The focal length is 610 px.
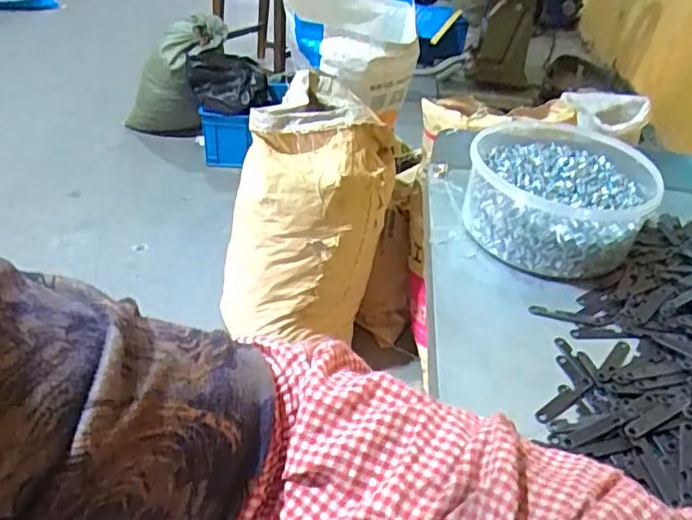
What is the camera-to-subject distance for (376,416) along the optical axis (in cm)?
25.8

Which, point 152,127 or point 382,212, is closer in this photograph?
point 382,212

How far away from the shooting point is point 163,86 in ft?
7.328

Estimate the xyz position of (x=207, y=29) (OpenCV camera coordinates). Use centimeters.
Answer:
(-53.4, -88.9, 234.9)

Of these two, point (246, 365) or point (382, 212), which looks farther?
point (382, 212)

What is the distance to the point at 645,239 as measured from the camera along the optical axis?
53.5 centimetres

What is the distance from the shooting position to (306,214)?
1250 mm

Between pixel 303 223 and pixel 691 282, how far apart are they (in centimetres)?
87.4

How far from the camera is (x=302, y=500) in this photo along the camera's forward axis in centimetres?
25.1

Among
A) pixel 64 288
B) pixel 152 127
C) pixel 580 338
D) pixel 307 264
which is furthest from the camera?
pixel 152 127

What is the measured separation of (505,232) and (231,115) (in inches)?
74.35

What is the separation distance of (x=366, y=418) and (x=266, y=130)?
1.060 meters

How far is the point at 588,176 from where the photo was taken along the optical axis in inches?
20.29

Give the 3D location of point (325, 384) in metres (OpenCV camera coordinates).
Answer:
(-0.009, 0.055, 0.268)

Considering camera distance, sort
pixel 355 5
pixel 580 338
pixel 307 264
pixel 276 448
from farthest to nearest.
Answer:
pixel 355 5 > pixel 307 264 > pixel 580 338 > pixel 276 448

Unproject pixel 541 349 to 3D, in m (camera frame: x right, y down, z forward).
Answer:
(0.133, 0.061, 0.413)

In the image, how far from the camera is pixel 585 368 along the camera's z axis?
0.401m

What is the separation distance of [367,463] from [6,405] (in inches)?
5.28

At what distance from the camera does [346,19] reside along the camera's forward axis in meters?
1.683

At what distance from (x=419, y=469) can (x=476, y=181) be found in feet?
1.029

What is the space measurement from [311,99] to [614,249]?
1.046 m

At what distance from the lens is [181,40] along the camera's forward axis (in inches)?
91.73
